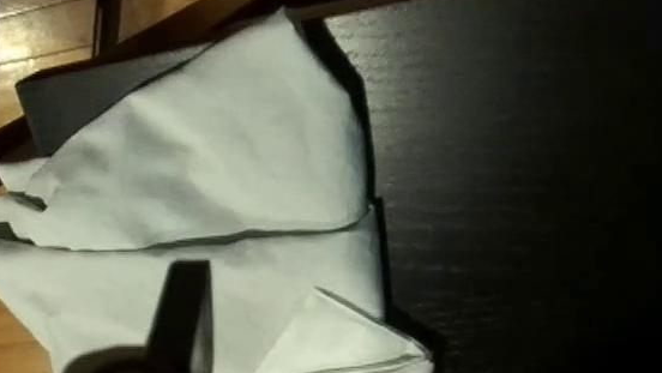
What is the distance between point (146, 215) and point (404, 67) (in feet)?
0.442

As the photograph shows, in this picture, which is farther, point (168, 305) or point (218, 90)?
point (218, 90)

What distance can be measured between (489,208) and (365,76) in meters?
0.077

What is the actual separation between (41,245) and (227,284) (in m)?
0.096

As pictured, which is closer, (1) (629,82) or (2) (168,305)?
(2) (168,305)

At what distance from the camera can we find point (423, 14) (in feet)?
1.162

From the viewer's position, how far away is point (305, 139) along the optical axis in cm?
36.9

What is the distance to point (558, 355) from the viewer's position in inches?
15.61

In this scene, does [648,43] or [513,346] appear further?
[513,346]

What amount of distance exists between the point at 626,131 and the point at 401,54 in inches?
3.70

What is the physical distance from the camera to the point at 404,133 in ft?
1.225

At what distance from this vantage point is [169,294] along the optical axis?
0.142m

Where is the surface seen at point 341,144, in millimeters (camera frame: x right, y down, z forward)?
(4, -18, 368)

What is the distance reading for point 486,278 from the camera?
39.0 cm

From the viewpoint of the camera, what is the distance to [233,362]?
0.418 metres

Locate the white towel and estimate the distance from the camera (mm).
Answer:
(235,149), 378 mm

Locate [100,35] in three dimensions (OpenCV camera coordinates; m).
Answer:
(-0.311, -0.204, 1.169)

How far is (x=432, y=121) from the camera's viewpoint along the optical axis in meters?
0.369
